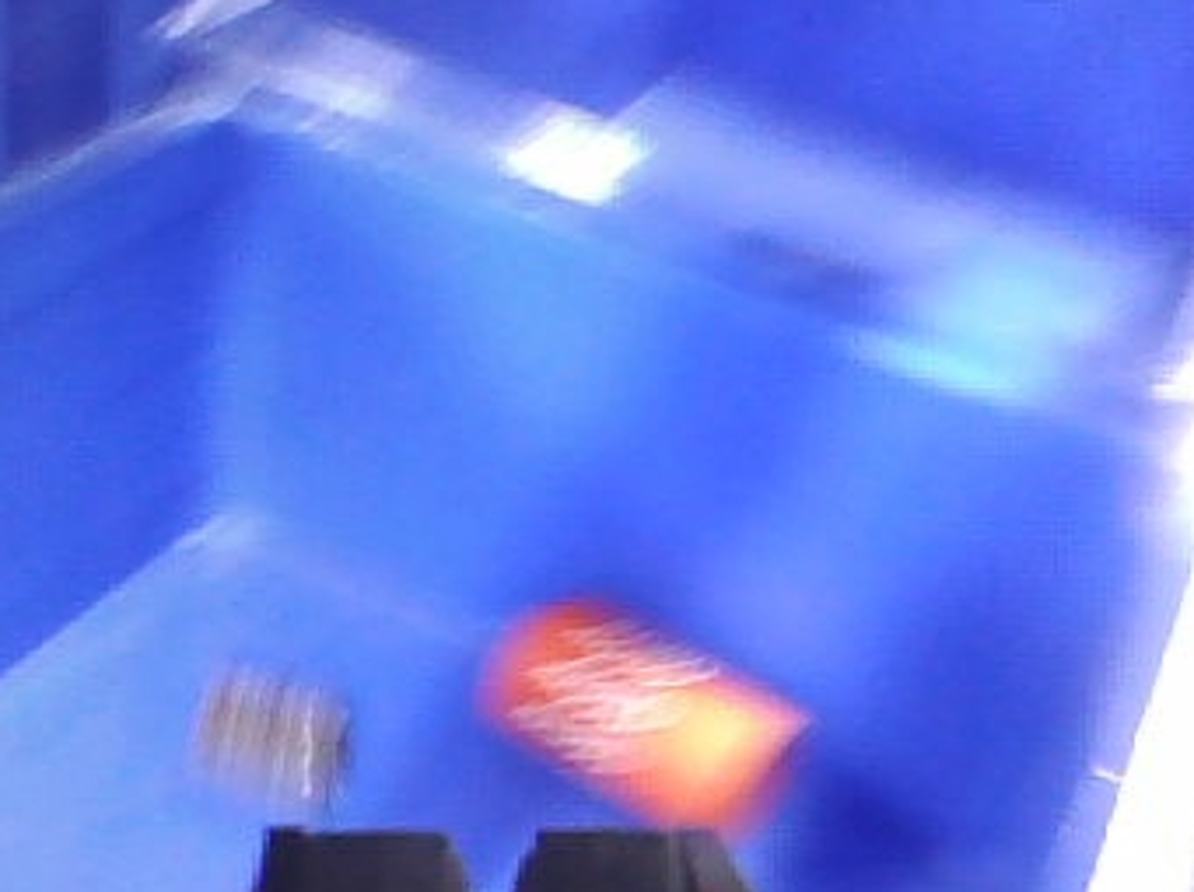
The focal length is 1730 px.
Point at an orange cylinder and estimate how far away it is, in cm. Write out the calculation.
Pixel: (667, 729)
Endpoints: (496, 647), (774, 786)
Span in the image = sqrt((774 - 496)^2 + (786 - 647)^2) = 311 px
Physical span ≈ 10.2 cm
Distance = focal length * physical span / span in the image = 1730 * 10.2 / 311 = 56.7 cm
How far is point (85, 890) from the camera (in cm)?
46.3
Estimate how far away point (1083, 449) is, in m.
0.467
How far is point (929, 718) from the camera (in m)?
0.516
